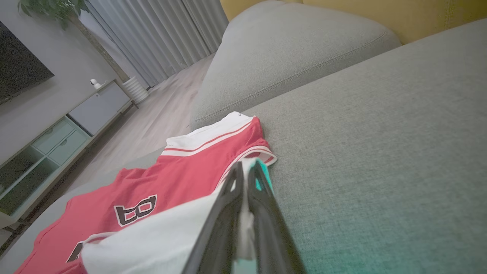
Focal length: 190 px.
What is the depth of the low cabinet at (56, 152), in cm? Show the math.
Real span ≈ 36.7 cm
Endpoints: (39, 135), (70, 166)
Span in the image = √((70 - 39)² + (166 - 135)²) = 44 px
Distance = focal length × real span / span in the image = 190 × 36.7 / 44 = 158.5 cm
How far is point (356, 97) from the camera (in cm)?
19.9
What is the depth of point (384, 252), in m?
0.098
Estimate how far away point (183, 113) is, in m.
1.657
